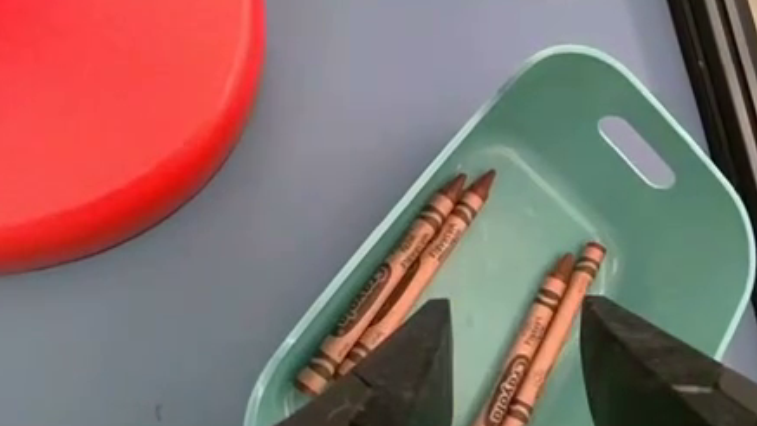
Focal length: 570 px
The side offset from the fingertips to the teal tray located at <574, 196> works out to 3.3 centimeters right.
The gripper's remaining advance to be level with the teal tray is 11.7 centimeters.
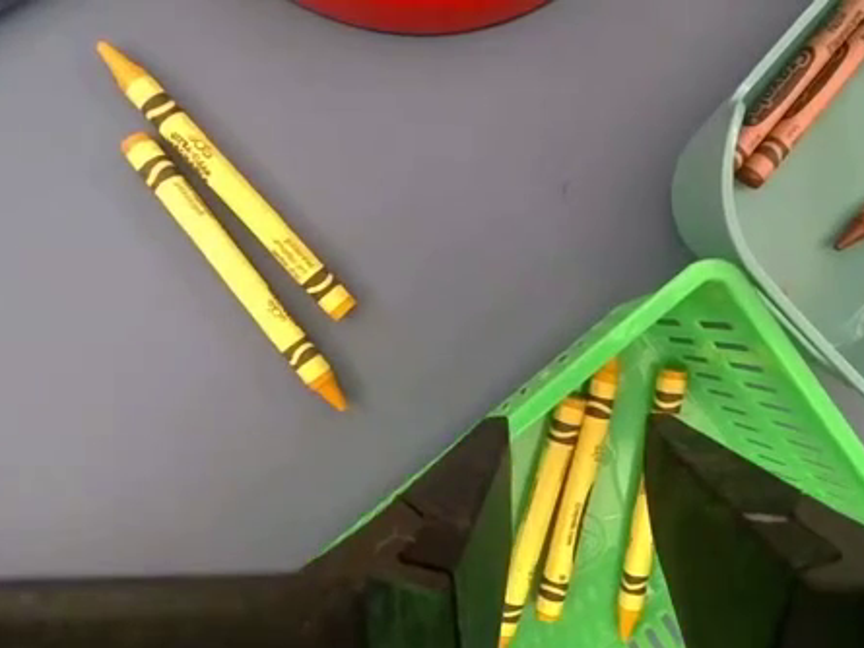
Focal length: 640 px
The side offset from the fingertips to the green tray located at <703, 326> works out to 3.7 centimeters right.
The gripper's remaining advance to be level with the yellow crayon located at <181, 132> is 7.8 centimeters.
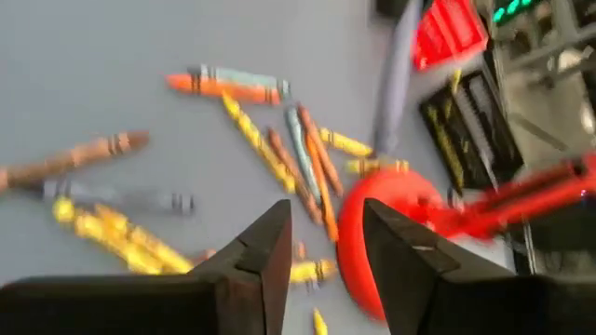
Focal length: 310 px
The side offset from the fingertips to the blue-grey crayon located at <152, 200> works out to 10.4 centimeters left.
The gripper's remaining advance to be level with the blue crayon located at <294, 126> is 16.7 centimeters.
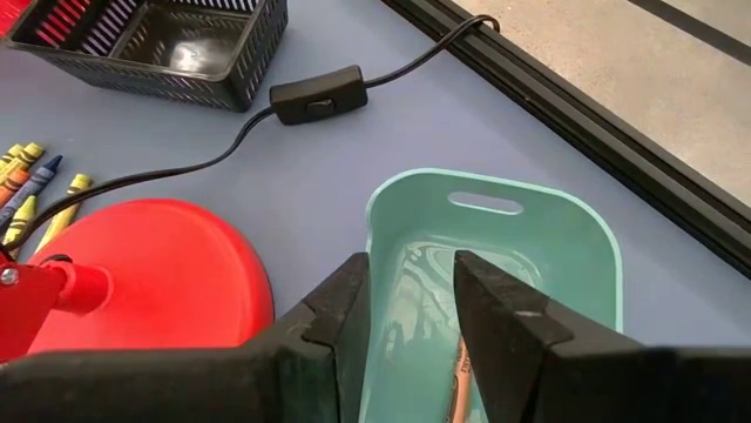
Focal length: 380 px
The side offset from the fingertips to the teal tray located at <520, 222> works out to 5.9 centimeters right.
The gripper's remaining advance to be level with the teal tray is 7.7 centimeters.
